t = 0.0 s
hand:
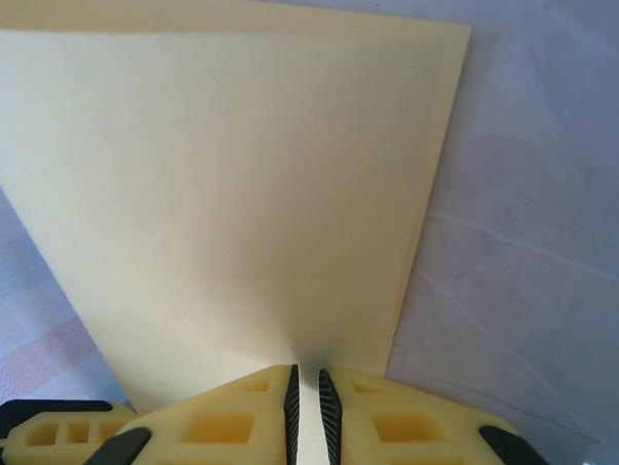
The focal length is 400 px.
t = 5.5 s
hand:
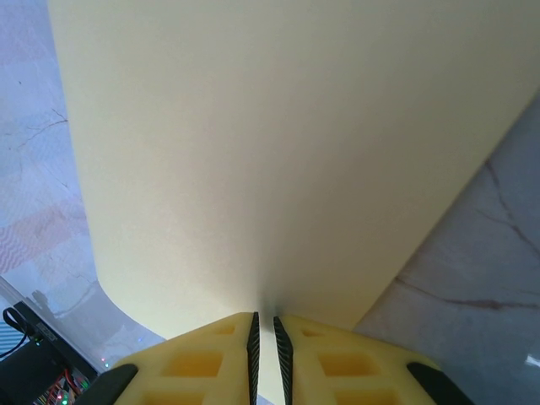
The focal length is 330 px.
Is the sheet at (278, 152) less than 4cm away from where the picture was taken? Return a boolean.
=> False
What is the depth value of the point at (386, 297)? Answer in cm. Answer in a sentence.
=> The camera is separated from the point at (386, 297) by 6.5cm.
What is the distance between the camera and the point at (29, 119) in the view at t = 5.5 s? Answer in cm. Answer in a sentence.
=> Measured from the camera, the point at (29, 119) in the view at t = 5.5 s is 12.9cm away.
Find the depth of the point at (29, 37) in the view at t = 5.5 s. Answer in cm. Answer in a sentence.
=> Relative to the camera, the point at (29, 37) in the view at t = 5.5 s sits at a depth of 9.8cm.
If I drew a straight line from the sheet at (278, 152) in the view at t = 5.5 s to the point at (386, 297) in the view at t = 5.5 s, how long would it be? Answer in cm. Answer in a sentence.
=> The segment joining the sheet at (278, 152) in the view at t = 5.5 s and the point at (386, 297) in the view at t = 5.5 s has a length of 3.6cm.
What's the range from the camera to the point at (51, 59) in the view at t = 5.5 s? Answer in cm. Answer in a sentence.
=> The camera's distance to the point at (51, 59) in the view at t = 5.5 s comes out to 9.7cm.
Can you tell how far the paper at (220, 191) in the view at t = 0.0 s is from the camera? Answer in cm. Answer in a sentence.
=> The depth of the paper at (220, 191) in the view at t = 0.0 s is 8.4cm.
